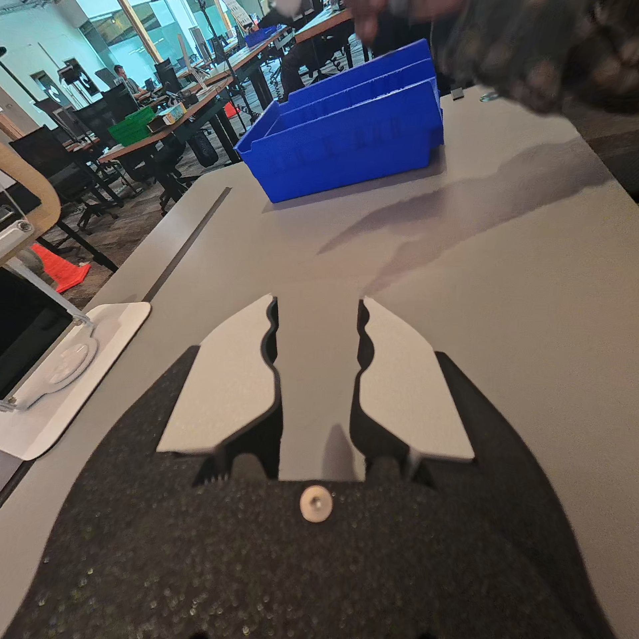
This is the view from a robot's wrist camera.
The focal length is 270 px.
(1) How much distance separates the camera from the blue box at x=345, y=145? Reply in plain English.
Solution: 376 millimetres, roughly.
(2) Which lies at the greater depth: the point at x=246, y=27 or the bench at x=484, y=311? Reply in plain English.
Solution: The more distant is the point at x=246, y=27.
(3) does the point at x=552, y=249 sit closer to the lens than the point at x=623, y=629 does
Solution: no
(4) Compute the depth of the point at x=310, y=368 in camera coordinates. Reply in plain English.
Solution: Approximately 247 millimetres.
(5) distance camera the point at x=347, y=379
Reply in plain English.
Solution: 228 millimetres or so.
